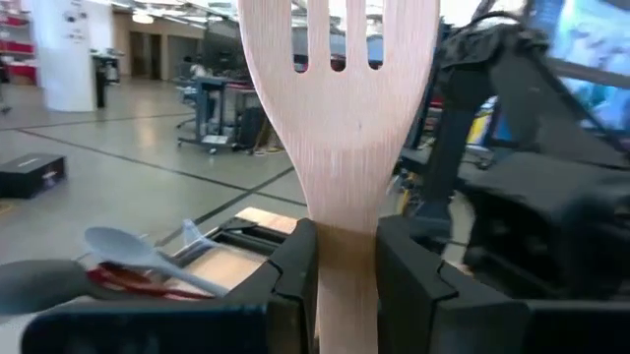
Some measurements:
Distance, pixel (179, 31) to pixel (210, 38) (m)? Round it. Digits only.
1.8

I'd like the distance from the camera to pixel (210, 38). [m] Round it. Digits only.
4.0

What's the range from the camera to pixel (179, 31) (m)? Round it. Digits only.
5.3

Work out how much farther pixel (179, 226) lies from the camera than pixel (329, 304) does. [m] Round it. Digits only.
2.3

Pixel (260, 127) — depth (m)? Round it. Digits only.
4.5

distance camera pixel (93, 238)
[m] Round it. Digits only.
0.4

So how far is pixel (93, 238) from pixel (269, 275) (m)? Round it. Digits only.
0.4

